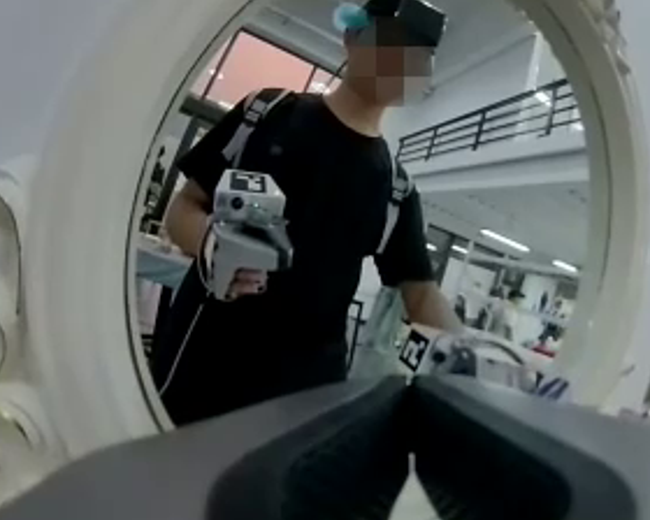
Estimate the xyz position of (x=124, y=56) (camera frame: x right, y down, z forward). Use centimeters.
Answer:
(-11.8, -10.8, 17.1)

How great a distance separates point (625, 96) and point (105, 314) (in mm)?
508

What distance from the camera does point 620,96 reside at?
0.270 m

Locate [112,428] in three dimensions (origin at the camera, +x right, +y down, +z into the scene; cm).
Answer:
(-13.3, 10.6, 20.4)

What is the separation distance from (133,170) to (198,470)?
0.606 feet

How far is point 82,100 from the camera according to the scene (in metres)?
0.171

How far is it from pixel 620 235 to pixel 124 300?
0.475 metres

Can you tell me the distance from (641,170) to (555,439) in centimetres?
40.3

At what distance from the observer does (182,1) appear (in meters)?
0.169

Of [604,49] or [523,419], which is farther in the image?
[604,49]

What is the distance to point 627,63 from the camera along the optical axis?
0.836ft

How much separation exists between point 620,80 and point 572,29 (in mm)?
82

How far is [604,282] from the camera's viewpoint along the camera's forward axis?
33.0 cm

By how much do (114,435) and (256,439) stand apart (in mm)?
187

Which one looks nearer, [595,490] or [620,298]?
[595,490]

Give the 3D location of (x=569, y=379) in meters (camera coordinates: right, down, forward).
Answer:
(0.273, 0.150, 0.339)

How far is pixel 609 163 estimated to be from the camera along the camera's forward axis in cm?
31.1

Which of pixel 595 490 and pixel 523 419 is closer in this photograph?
pixel 595 490

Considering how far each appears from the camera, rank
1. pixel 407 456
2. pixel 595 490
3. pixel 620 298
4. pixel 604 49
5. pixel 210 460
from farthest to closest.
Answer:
pixel 620 298 > pixel 604 49 > pixel 407 456 > pixel 210 460 > pixel 595 490

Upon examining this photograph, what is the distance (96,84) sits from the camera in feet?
0.560

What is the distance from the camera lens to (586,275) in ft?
1.146

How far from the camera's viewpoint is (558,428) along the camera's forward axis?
6.7cm

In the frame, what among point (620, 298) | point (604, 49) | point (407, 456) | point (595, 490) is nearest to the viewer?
point (595, 490)
